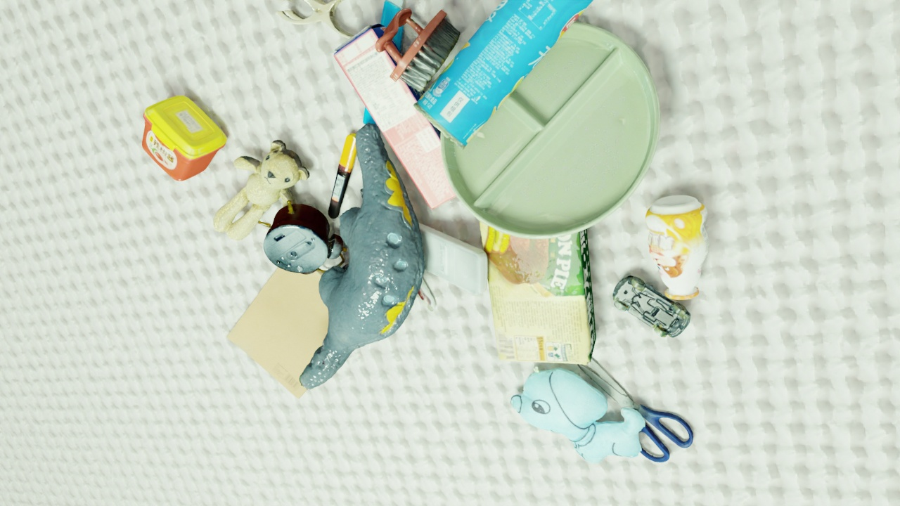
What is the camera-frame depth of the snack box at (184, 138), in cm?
85.9
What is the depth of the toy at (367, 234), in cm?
79.6
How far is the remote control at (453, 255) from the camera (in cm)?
78.4
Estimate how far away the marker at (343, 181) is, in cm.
83.1
